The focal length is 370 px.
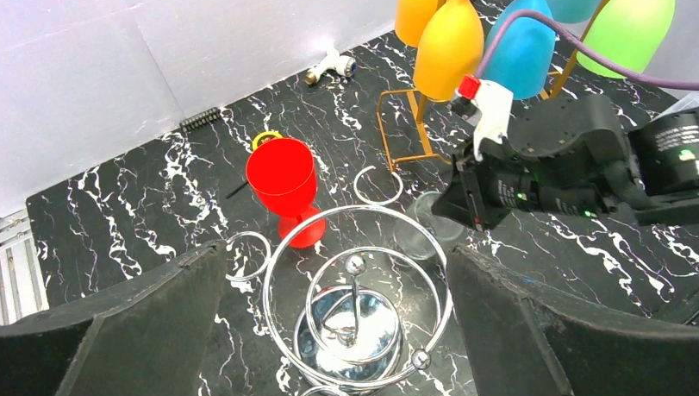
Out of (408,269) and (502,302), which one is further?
(408,269)

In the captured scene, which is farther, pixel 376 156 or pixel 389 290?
pixel 376 156

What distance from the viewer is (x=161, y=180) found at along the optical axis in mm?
641

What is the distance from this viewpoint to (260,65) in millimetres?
717

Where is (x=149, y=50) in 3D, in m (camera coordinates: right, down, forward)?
(-0.316, -0.233, 0.579)

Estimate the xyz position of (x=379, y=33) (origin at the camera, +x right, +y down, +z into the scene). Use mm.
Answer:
(67, -365, 832)

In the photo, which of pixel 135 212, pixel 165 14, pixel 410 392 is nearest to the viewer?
pixel 410 392

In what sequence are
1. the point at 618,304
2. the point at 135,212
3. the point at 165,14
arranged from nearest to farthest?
the point at 618,304 → the point at 165,14 → the point at 135,212

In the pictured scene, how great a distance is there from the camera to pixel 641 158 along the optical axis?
306 millimetres

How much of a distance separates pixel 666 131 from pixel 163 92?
0.683 m

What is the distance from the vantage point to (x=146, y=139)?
27.12 inches

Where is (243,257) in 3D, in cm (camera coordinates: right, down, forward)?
(-16.2, 9.1, 56.3)

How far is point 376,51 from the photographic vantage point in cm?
80.5

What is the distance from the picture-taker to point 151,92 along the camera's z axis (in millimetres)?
630

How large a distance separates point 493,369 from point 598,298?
0.522 metres

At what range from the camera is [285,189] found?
1.683 ft

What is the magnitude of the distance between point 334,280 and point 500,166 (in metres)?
0.285

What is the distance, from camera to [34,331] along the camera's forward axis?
59 millimetres

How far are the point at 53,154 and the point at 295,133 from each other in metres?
0.408

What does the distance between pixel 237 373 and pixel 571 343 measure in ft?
1.618

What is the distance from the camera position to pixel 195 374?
0.119m

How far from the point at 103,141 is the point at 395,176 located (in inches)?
20.22

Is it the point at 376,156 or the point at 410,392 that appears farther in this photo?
the point at 376,156
